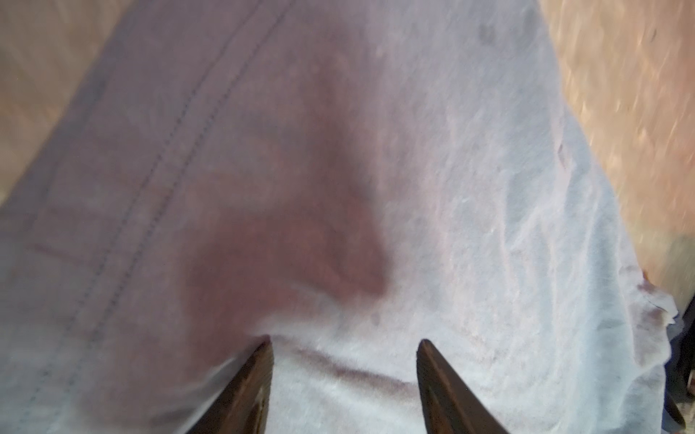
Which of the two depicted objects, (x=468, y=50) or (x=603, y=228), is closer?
(x=468, y=50)

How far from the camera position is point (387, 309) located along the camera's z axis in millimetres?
118

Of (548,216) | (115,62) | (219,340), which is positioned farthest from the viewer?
(548,216)

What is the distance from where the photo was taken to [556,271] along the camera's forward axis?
0.507 ft

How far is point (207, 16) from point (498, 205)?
0.470ft

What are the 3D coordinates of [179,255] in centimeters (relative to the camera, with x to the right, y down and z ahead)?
(-5.5, 1.2, 8.1)

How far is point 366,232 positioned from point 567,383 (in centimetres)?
20.4

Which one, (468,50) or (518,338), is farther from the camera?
(518,338)

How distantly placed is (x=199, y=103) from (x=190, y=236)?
40 millimetres

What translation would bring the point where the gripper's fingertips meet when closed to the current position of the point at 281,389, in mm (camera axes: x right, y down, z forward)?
(-26, 18, 9)

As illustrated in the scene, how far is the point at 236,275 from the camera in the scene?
0.09m

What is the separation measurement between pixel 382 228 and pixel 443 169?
0.130 feet

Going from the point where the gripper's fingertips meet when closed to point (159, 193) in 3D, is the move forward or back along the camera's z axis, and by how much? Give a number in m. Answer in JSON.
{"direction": "back", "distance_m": 0.019}

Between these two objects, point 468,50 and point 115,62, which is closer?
point 115,62

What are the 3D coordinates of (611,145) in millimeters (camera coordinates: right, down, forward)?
(200, -49, 182)

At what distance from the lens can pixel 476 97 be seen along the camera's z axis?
116 mm

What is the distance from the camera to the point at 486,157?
122 mm

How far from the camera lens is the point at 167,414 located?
0.283ft

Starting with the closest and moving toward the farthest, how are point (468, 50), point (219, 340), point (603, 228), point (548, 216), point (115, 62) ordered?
point (115, 62)
point (219, 340)
point (468, 50)
point (548, 216)
point (603, 228)

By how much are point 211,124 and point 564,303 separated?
22.4 cm

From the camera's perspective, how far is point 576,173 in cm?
15.9

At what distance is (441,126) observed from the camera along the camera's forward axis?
0.363 feet

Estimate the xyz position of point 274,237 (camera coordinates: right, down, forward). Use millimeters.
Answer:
(-27, 8, 92)

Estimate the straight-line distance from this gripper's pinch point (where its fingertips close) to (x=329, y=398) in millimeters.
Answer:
36

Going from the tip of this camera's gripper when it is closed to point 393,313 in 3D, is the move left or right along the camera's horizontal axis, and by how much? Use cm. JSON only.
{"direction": "right", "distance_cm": 2.4}

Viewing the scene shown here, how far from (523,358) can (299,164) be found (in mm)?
177

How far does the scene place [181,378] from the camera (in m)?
0.09
